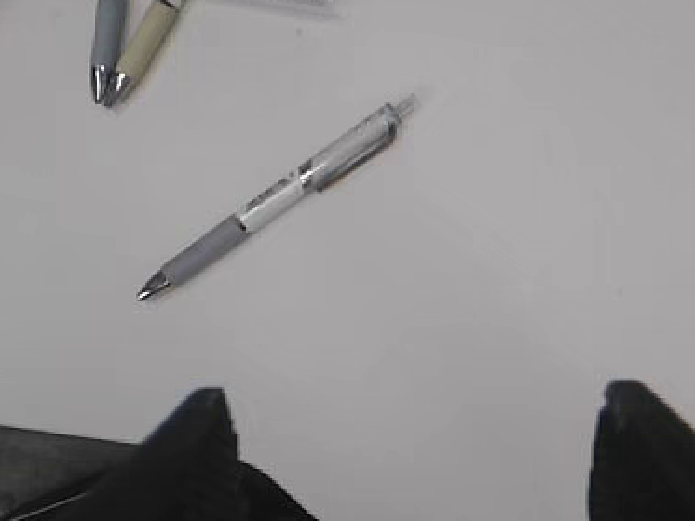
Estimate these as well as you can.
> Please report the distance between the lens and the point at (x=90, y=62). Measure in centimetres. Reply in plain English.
It's 43.4 cm away.
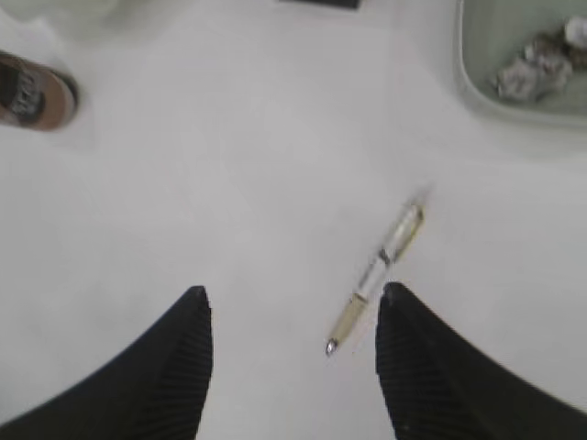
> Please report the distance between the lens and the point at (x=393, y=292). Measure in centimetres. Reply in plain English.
It's 11.1 cm away.
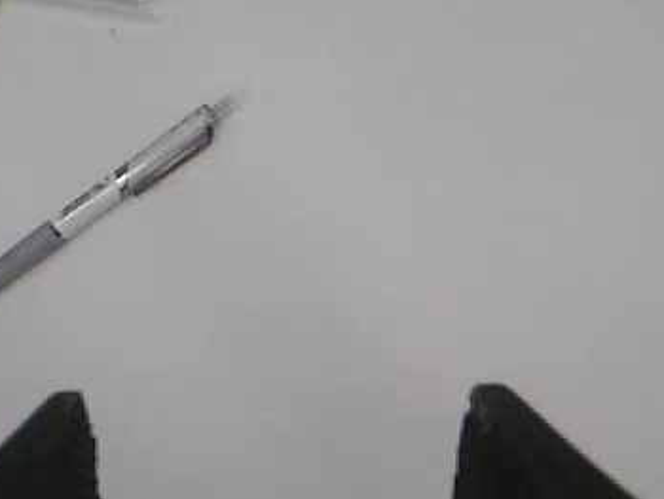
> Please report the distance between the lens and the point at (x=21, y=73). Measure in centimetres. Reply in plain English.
It's 40.9 cm away.
